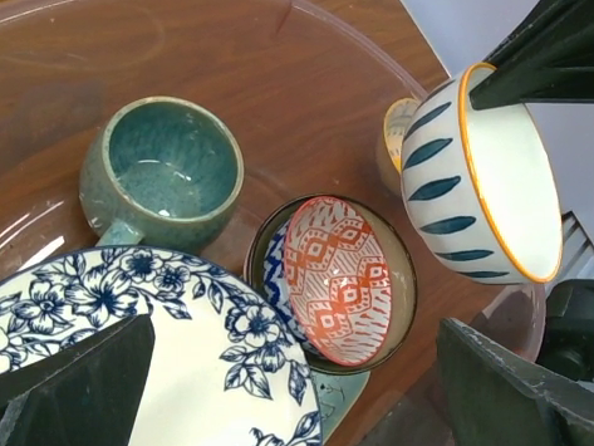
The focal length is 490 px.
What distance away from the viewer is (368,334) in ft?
1.177

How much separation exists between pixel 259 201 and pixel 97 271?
18.8 centimetres

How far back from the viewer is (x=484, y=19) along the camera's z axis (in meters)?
0.672

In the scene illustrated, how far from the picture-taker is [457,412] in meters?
0.123

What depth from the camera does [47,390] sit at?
92 mm

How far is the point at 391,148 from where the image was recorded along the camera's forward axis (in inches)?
18.62

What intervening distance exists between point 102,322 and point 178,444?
0.082 metres

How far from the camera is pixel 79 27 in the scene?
0.262 meters

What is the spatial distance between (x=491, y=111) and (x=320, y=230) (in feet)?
0.507

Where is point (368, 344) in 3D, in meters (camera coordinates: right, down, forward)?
(0.052, 0.088, 0.348)

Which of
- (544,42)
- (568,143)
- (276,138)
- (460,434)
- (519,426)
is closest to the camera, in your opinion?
(519,426)

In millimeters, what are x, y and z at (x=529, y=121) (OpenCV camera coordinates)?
(133, -58, 276)

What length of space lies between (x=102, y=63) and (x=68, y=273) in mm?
122

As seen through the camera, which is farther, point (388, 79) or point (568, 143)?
point (568, 143)

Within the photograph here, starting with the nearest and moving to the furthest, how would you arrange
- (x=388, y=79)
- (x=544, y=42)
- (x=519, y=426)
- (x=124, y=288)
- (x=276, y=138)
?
(x=519, y=426)
(x=544, y=42)
(x=124, y=288)
(x=388, y=79)
(x=276, y=138)

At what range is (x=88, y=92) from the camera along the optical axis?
306 mm

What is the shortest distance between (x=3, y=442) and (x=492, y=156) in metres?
0.263

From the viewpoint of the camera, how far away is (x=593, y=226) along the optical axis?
2.209 ft

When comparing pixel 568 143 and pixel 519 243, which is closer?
pixel 519 243

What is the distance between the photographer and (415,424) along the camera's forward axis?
0.433 m

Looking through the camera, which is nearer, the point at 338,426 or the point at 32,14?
the point at 32,14

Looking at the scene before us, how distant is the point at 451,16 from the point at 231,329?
59.8 centimetres

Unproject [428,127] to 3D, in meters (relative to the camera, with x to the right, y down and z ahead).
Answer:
(0.059, -0.043, 0.220)
